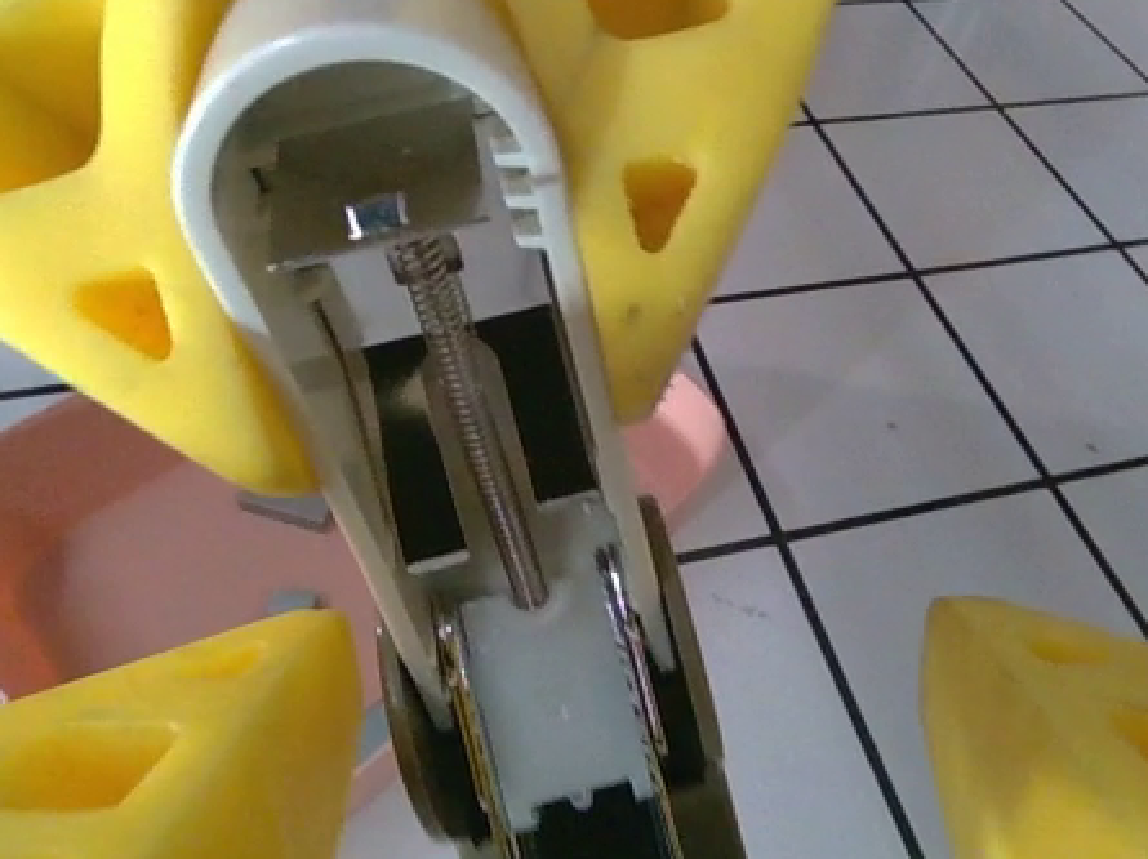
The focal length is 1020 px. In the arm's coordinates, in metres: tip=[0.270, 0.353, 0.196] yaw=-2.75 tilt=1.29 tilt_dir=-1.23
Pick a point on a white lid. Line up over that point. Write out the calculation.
White lid: at (370, 39)
Spot straight below the gripper: (635, 657)
Gap right in the picture ≈ -0.023 m
Gap up in the picture ≈ 0.003 m
Picture right, in the arm's axes = (cos(yaw), sin(yaw)) = (cos(-2.75), sin(-2.75)) = (-0.924, -0.382)
Picture up, in the arm's axes = (-sin(yaw), cos(yaw)) = (0.382, -0.924)
Move = gap right × picture right + gap up × picture up = -0.023 × (-0.924, -0.382) + 0.003 × (0.382, -0.924) = (0.022, 0.006) m
Goal = tip + move = (0.270, 0.353) + (0.022, 0.006) = (0.292, 0.359) m
Distance to move = √(0.022² + 0.006²) = 0.023 m
Already lined up (within 0.02 m)? 0.023 ≥ 0.02, so no
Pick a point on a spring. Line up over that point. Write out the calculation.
Spring: at (473, 426)
Spot straight below the gripper: (635, 657)
Gap right in the picture ≈ -0.016 m
Gap up in the picture ≈ -0.002 m
Picture right, in the arm's axes = (cos(yaw), sin(yaw)) = (cos(-2.75), sin(-2.75)) = (-0.924, -0.382)
Picture up, in the arm's axes = (-sin(yaw), cos(yaw)) = (0.382, -0.924)
Move = gap right × picture right + gap up × picture up = -0.016 × (-0.924, -0.382) + (-0.002) × (0.382, -0.924) = (0.014, 0.008) m
Goal = tip + move = (0.270, 0.353) + (0.014, 0.008) = (0.284, 0.361) m
Distance to move = √(0.014² + 0.008²) = 0.016 m
Already lined up (within 0.02 m)? 0.016 < 0.02, so yes
